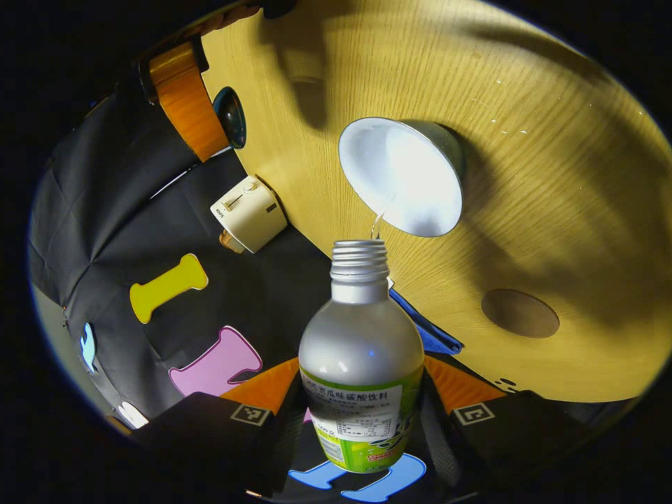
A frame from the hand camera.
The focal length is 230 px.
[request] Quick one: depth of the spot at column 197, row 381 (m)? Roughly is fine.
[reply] Approximately 0.38 meters.
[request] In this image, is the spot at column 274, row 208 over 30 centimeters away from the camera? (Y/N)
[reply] Y
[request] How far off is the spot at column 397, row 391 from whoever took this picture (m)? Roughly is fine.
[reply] It's about 0.08 meters away.
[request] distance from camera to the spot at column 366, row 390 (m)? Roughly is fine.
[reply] The depth is 0.08 meters.
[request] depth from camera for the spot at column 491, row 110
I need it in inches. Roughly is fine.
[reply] Roughly 3 inches from the viewpoint.
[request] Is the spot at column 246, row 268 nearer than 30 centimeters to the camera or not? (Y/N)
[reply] N
